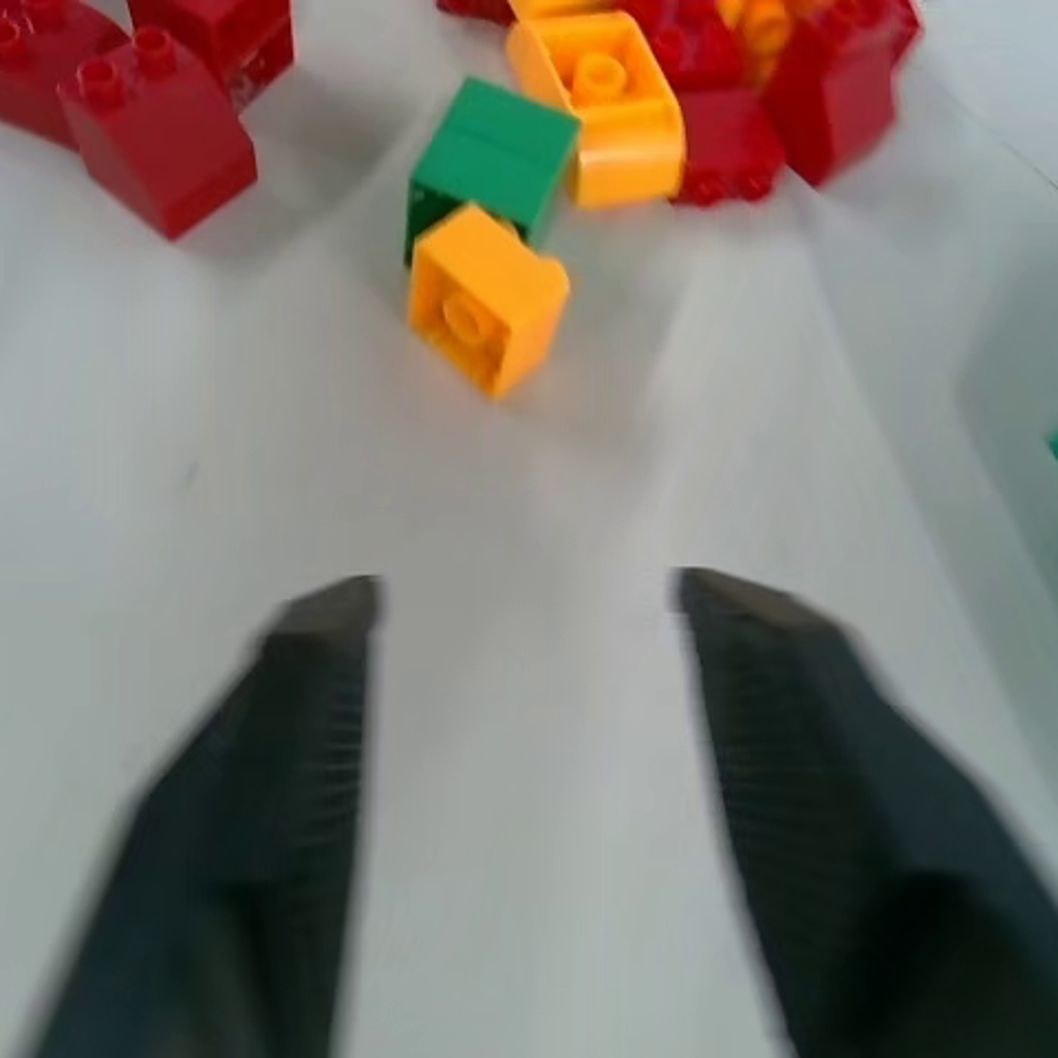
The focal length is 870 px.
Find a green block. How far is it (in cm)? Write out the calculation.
Pixel: (499, 153)
Edges: (419, 162), (550, 208)
Size in the image = sqrt((550 - 419)^2 + (208 - 162)^2) = 139 px
Physical size ≈ 3.0 cm
Distance from the camera = focal length * physical size / size in the image = 870 * 3.0 / 139 = 18.8 cm
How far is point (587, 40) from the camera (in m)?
0.216
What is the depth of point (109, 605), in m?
0.171
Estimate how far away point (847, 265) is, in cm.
23.2
